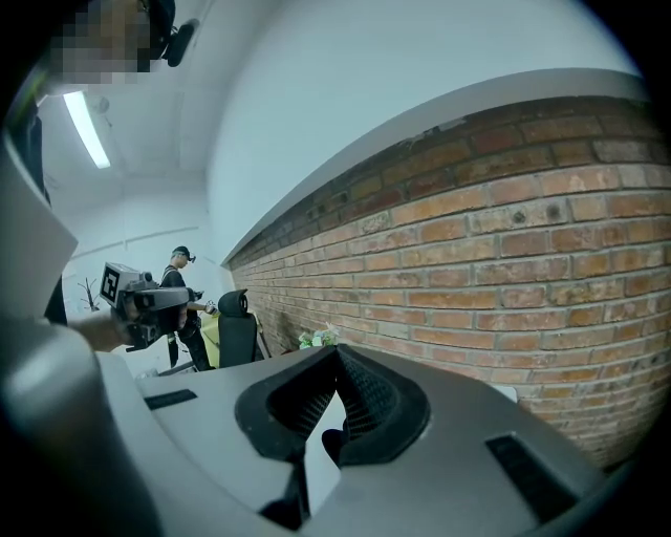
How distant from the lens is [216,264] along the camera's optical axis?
2.188m

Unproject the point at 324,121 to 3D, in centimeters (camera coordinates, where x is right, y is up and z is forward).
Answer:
(-3.3, 37.4, 31.9)

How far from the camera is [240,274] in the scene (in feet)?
5.867

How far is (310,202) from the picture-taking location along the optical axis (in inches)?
24.81

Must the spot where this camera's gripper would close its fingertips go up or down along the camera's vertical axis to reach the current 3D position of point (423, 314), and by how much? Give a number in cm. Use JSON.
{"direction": "down", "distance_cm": 8.0}

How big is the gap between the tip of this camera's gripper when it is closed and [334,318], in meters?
0.605

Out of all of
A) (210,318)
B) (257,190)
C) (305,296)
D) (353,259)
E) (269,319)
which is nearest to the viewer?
(353,259)

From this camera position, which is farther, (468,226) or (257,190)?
(257,190)

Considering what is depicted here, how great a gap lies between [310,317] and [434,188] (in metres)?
0.781

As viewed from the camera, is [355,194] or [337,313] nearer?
[355,194]

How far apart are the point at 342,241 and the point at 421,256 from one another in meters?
0.279

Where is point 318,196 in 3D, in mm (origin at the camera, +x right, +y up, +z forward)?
(-75, 279, 592)

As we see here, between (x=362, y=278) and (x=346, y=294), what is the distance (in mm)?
108

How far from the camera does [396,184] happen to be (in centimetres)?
38.3

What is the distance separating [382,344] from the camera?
53.2cm

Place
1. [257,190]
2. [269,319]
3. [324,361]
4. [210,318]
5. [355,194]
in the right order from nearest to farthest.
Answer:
[324,361]
[355,194]
[257,190]
[269,319]
[210,318]

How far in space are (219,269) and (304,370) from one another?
9.365ft

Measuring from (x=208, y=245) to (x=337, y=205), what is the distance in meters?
2.598

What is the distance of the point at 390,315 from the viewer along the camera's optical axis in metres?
0.486

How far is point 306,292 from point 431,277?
59.3 cm

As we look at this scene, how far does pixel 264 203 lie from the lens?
618 millimetres

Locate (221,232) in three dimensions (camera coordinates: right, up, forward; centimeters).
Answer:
(-124.4, 37.8, 146.6)

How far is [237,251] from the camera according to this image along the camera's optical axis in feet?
4.693

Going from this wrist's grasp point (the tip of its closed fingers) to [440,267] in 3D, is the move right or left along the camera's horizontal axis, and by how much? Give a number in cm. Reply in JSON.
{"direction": "right", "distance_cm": 26.7}

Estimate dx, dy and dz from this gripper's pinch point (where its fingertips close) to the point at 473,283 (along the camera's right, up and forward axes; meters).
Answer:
(0.329, 0.014, 0.199)

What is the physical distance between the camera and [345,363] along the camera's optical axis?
8.6cm

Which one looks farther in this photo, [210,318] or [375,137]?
[210,318]
